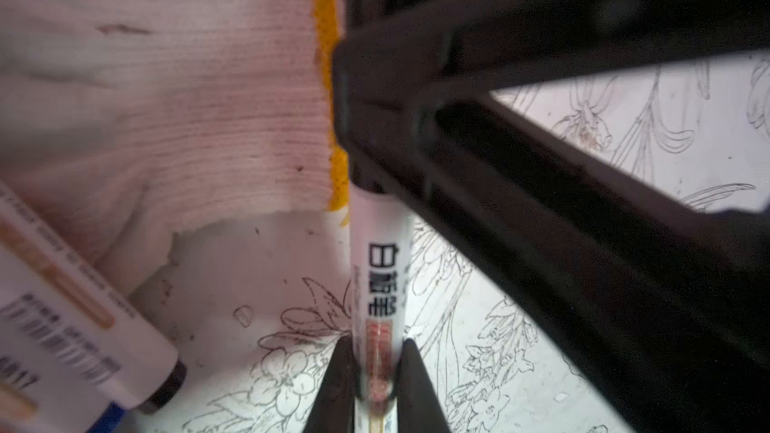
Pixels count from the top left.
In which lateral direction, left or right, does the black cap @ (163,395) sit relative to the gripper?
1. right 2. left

2. left

